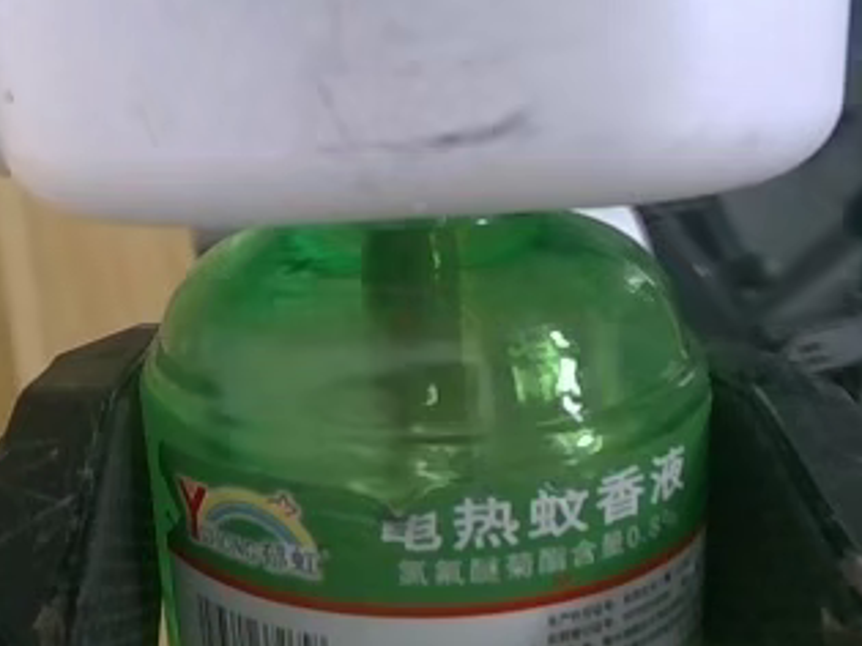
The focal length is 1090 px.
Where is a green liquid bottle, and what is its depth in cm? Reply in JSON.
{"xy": [431, 431], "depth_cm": 6.8}
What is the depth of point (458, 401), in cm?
6.9
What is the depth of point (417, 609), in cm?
6.8
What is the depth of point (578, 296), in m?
0.074
